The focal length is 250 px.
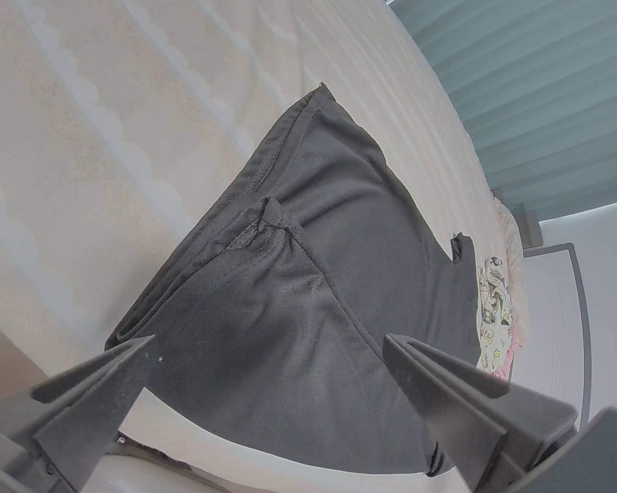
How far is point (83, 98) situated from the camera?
91mm

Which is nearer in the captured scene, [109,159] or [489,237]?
[109,159]

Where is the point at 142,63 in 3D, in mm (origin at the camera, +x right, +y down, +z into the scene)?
(-111, -126, 117)

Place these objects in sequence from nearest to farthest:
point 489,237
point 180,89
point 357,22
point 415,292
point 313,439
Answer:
1. point 180,89
2. point 313,439
3. point 415,292
4. point 357,22
5. point 489,237

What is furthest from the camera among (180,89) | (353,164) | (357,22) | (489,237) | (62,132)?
(489,237)

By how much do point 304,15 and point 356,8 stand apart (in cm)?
34.0

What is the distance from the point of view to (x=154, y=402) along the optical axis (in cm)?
10.5

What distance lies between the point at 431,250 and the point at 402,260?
10.3cm

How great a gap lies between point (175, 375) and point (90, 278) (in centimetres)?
6.6

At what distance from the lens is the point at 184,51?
0.141m

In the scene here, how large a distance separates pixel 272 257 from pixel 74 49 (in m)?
0.198

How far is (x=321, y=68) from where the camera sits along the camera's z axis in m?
0.263

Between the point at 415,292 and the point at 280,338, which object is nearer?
the point at 280,338

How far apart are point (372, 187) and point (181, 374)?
24.8cm

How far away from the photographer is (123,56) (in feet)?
0.352

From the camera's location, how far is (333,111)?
22.9cm

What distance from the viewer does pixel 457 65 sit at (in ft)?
3.616

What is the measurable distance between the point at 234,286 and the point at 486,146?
6.108ft

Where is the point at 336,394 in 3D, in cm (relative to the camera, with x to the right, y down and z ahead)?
(2.5, 11.9, 18.6)

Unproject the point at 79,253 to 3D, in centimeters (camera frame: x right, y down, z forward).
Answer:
(-11.2, 0.6, 9.0)

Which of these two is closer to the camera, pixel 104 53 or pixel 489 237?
pixel 104 53

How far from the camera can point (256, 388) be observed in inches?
5.50

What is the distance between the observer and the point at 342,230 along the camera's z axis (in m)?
0.224
